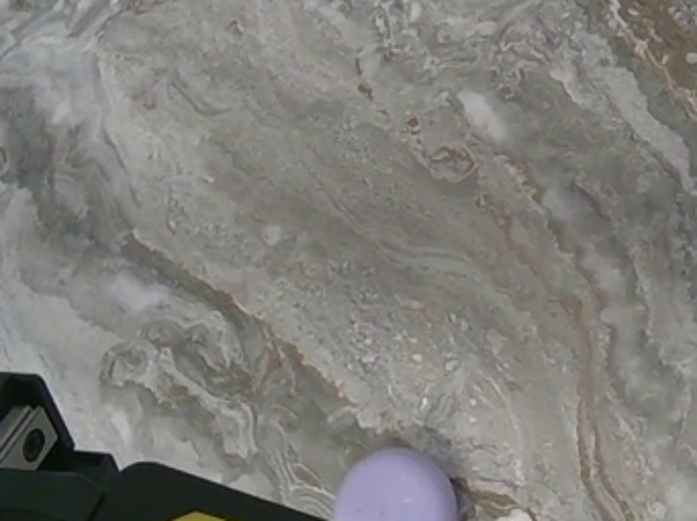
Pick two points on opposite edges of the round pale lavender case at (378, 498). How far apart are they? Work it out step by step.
True size ≈ 4.6 cm
Edge pixels: (334, 513), (446, 478)
Apparent size = √((446 − 334)² + (513 − 478)²) = 117 px
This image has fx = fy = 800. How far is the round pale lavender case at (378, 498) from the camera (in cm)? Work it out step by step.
Depth = focal length × true size ÷ apparent size = 800 × 4.6 ÷ 117 = 31.5 cm
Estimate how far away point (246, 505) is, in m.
0.133
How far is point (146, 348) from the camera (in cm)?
38.7
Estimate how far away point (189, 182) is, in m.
0.407
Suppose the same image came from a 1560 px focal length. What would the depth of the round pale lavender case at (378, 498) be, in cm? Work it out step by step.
Depth = focal length × true size ÷ apparent size = 1560 × 4.6 ÷ 117 = 61.3 cm
